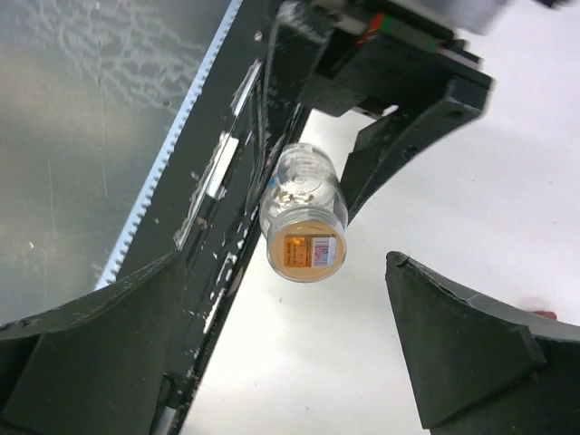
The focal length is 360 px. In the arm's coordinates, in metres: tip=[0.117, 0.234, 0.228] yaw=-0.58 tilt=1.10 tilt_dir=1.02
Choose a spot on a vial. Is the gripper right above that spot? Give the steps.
Vial: pixel (303, 207)
Where the gripper would land: (287, 263)
Offset right in the picture ≈ 0.008 m
Offset up in the picture ≈ 0.027 m
Picture right, in the arm's axes = (cos(yaw), sin(yaw)) = (cos(-0.58), sin(-0.58)) = (0.836, -0.548)
Picture up, in the arm's axes = (-sin(yaw), cos(yaw)) = (0.548, 0.836)
Move = offset right * picture right + offset up * picture up = 0.008 * (0.836, -0.548) + 0.027 * (0.548, 0.836) = (0.021, 0.018) m
Goal = tip + move = (0.117, 0.234) + (0.021, 0.018) = (0.138, 0.252) m
Length of the move = sqrt(0.021^2 + 0.018^2) = 0.028 m
Lined up (within 0.02 m)? 0.028 >= 0.02, so no
